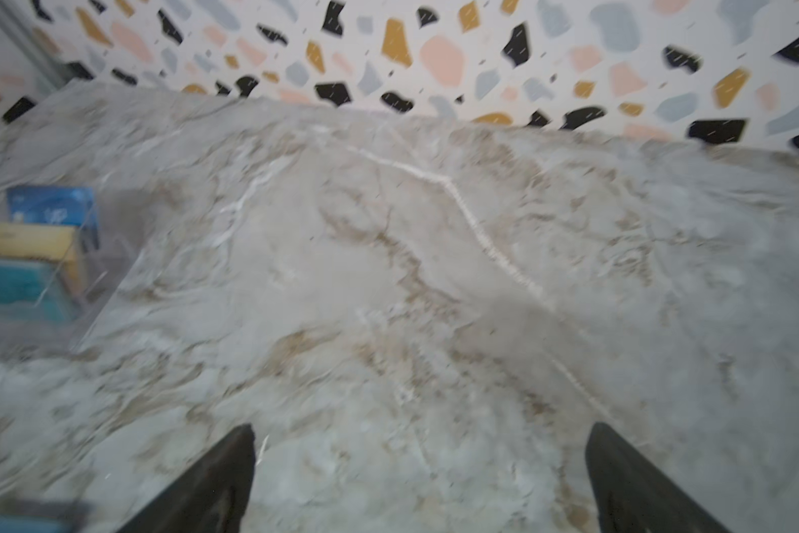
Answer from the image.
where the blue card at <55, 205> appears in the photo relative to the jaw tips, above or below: Above
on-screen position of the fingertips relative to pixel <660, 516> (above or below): Above
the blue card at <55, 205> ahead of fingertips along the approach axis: 0.234 m
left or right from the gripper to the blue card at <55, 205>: Left
